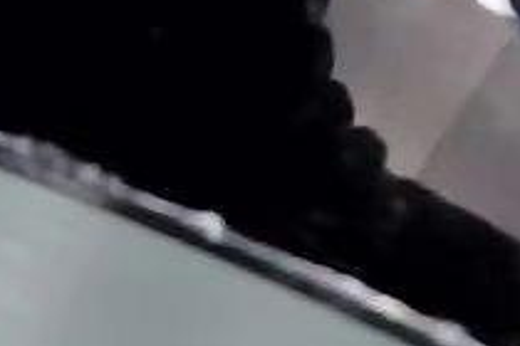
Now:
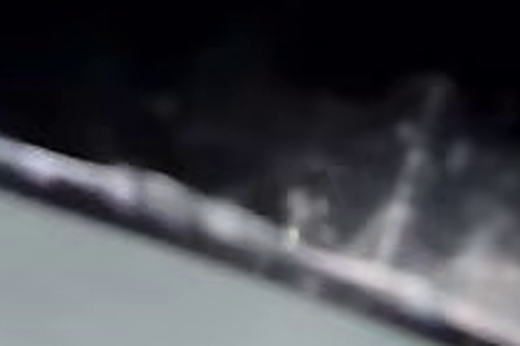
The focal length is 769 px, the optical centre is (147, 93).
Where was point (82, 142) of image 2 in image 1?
moved
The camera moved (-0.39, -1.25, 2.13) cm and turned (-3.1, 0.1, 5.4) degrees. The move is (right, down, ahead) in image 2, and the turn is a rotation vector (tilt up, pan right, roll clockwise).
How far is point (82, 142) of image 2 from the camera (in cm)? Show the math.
In image 1: it moved, so can't triangulate
Depth ≈ 6.0 cm
